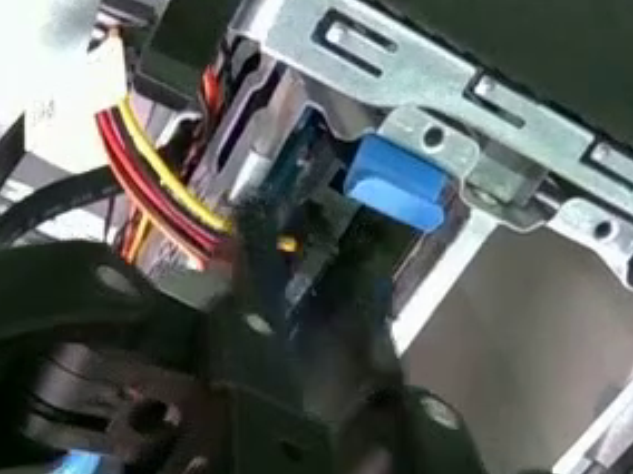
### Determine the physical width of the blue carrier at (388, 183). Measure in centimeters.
1.1

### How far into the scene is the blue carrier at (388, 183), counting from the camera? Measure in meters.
0.142

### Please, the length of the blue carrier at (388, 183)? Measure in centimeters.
1.8

